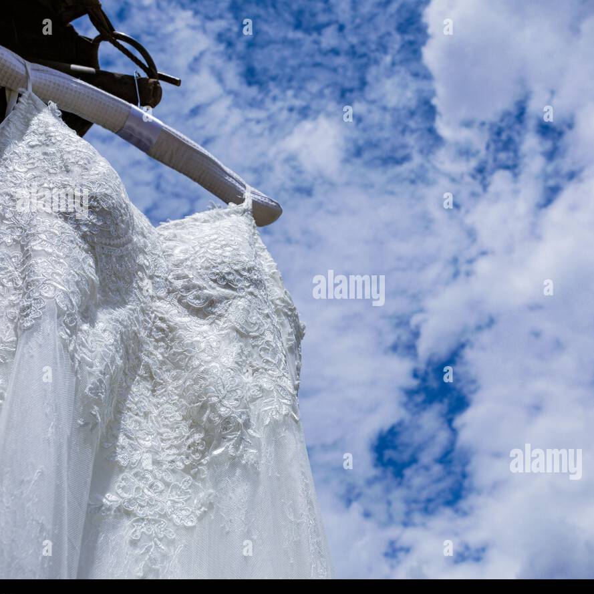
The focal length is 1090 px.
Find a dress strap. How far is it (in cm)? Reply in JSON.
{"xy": [16, 91], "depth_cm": 103.4}
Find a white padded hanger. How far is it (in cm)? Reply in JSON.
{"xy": [113, 121], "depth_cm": 115.3}
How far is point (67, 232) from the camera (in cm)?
93.3
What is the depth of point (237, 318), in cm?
106.1
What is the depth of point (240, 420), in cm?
98.6
